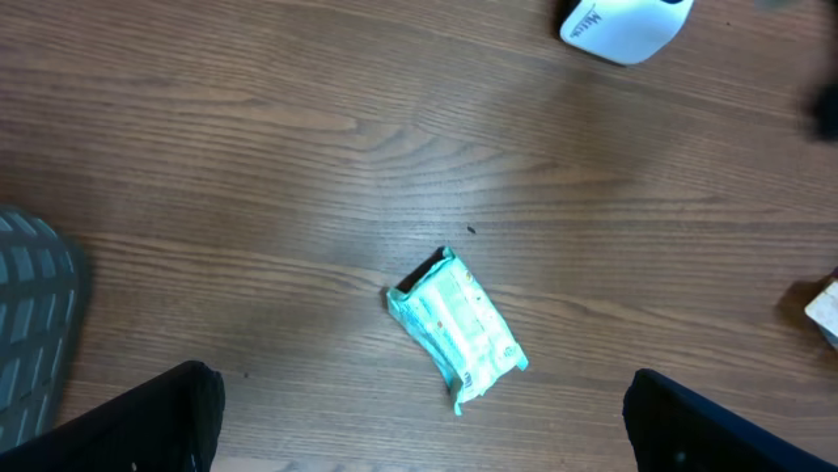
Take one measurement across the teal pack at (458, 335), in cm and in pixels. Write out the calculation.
True size ≈ 11.6 cm
Edges: (415, 269), (492, 386)
Apparent size = √((492 − 415)² + (386 − 269)²) = 140 px
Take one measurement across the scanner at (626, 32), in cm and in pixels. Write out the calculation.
True size ≈ 9.9 cm
Edges: (555, 32), (677, 32)
Apparent size = 677 − 555 = 122 px
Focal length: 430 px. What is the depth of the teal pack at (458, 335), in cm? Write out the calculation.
Distance from the camera = focal length × true size ÷ apparent size = 430 × 11.6 ÷ 140 = 35.6 cm
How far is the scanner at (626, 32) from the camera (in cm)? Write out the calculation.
Distance from the camera = focal length × true size ÷ apparent size = 430 × 9.9 ÷ 122 = 34.9 cm
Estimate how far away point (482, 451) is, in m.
0.37
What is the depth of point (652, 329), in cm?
40.9
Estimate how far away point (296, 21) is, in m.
0.35
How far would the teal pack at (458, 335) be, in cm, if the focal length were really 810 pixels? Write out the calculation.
Distance from the camera = focal length × true size ÷ apparent size = 810 × 11.6 ÷ 140 = 67.1 cm
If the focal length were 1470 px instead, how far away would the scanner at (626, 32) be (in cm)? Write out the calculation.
Distance from the camera = focal length × true size ÷ apparent size = 1470 × 9.9 ÷ 122 = 119.3 cm
